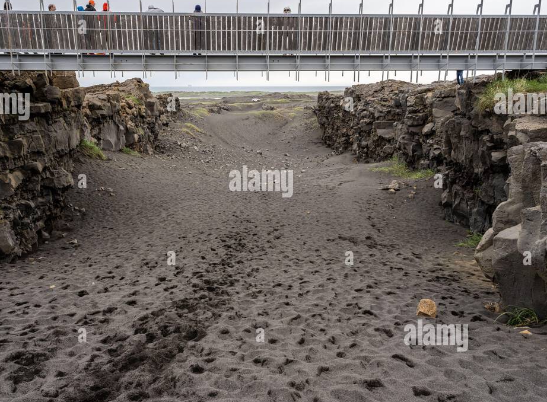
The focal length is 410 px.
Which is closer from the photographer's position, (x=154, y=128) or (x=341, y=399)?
(x=341, y=399)

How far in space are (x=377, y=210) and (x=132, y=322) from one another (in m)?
12.9

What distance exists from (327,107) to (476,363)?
38.2 metres

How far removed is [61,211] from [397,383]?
50.7 ft

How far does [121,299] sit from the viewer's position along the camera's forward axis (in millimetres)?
9840

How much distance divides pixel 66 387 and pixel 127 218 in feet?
38.9

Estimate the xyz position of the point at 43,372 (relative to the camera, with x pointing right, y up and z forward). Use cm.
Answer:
(-389, -289, 672)

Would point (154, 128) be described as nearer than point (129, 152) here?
No

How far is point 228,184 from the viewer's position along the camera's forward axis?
82.0 feet

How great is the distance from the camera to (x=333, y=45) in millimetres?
16322

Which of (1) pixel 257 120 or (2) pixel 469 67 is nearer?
(2) pixel 469 67

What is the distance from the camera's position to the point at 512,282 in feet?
27.8

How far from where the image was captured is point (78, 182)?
65.9 feet

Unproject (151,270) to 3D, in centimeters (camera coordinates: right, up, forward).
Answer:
(-364, -208, 1200)

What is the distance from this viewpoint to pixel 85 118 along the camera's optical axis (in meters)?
24.1

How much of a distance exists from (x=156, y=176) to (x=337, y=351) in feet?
63.8

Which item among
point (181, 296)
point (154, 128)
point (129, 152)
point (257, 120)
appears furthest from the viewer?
point (257, 120)

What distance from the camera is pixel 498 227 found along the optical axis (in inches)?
375

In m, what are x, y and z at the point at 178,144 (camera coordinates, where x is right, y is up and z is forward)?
(-8.22, 4.86, 34.96)

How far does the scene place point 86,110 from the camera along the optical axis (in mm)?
24291

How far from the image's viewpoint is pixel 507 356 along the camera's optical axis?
688cm

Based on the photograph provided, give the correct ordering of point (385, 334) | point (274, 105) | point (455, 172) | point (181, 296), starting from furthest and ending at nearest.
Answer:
point (274, 105) → point (455, 172) → point (181, 296) → point (385, 334)

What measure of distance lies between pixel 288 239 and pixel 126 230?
654 centimetres
